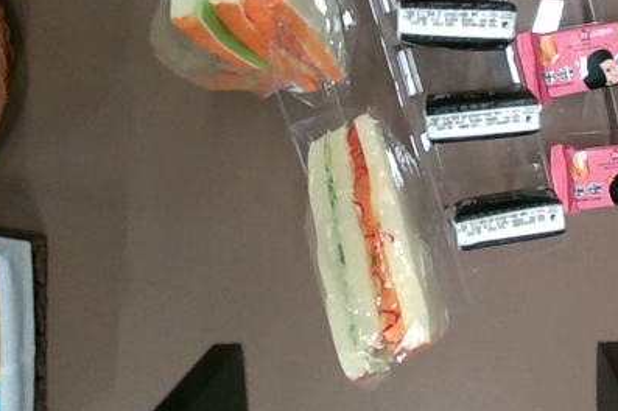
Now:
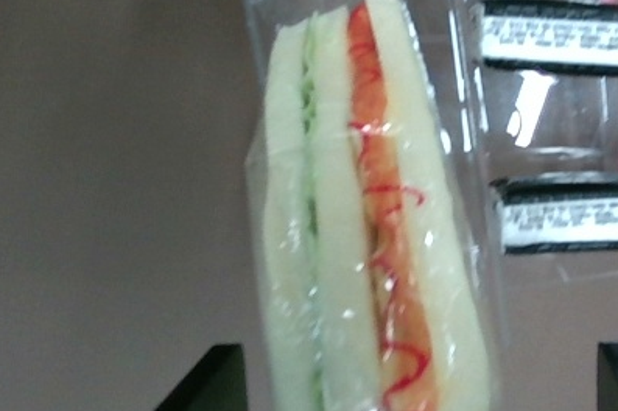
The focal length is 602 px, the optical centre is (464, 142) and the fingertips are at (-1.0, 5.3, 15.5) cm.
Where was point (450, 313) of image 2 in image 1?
[409, 293]
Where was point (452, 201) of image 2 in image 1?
[410, 235]
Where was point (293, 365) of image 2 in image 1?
[340, 324]
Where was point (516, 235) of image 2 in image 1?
[465, 239]
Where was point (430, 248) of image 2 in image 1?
[399, 263]
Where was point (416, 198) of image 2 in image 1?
[390, 238]
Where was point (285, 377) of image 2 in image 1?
[338, 329]
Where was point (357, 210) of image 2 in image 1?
[362, 248]
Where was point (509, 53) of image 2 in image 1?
[444, 135]
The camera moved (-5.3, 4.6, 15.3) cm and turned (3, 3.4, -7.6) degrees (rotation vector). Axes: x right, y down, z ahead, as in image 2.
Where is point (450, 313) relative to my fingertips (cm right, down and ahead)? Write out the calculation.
In image 1: (409, 293)
Lens distortion: small
With the camera's turn undone = (409, 293) rotated by (-3, -3.4, 7.6) degrees = (350, 317)
Shift in x = 350 - 450 = -100 px
Pixels from centre = 350 - 464 = -114 px
Depth = (focal length * move right - pixels from centre * move ahead) / shift = (602 * (-5.3) - (-114) * 15.3) / (-100) = (-3190.6 - (-1744.2)) / (-100) = -1446.4 / (-100) = 14.5 cm
Right of the camera = (x - centre x) * depth / focal length = (450 - 464) * 14.5 / 602 = -0.3 cm
Down from the camera = (y - centre y) * depth / focal length = (313 - 142) * 14.5 / 602 = 4.1 cm
From the fingertips = (right, down, depth) - fingertips = (-0.3, 4.1, 14.5) - (-1.0, 5.3, 15.5) = (0.7, -1.2, -1.0) cm
Between the fingers? maybe
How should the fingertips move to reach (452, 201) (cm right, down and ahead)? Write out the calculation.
In image 1: (410, 235)
Lens distortion: small
With the camera's turn undone = (410, 235) rotated by (-3, -3.4, 7.6) degrees = (359, 258)
Shift in x = 359 - 452 = -93 px
Pixels from centre = 359 - 464 = -105 px
Depth = (focal length * move right - pixels from centre * move ahead) / shift = (602 * (-5.3) - (-105) * 15.3) / (-93) = (-3190.6 - (-1606.5)) / (-93) = -1584.1 / (-93) = 17.0 cm
Right of the camera = (x - centre x) * depth / focal length = (452 - 464) * 17.0 / 602 = -0.3 cm
Down from the camera = (y - centre y) * depth / focal length = (201 - 142) * 17.0 / 602 = 1.7 cm
From the fingertips = (right, down, depth) - fingertips = (-0.3, 1.7, 17.0) - (-1.0, 5.3, 15.5) = (0.7, -3.6, 1.5) cm
Between the fingers? no
